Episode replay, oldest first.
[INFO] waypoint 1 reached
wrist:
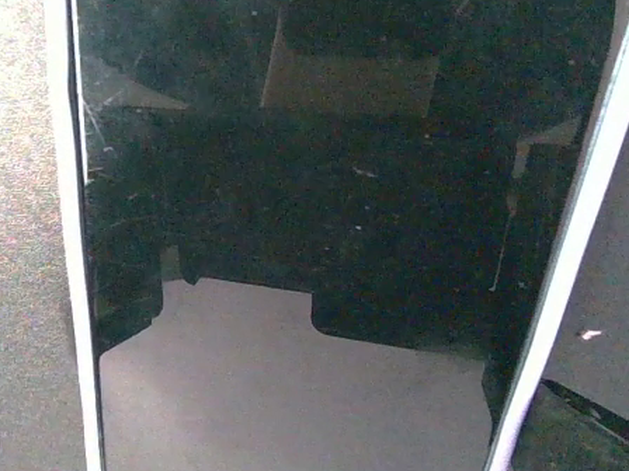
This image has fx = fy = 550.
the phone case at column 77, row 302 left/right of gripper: left
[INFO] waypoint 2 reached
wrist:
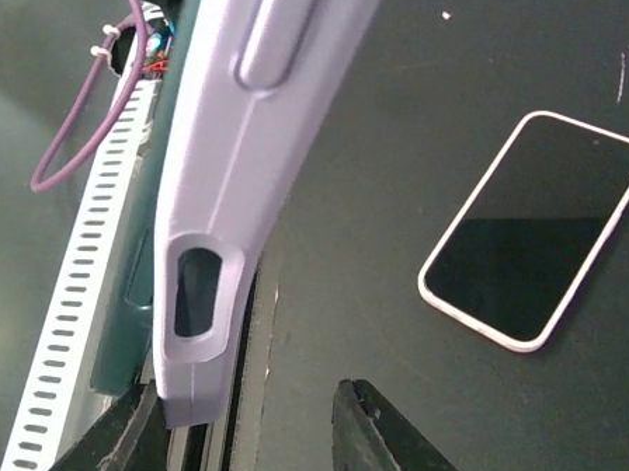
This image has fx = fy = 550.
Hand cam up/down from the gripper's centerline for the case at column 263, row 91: up
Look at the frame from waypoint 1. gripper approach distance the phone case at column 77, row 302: 1.3 centimetres
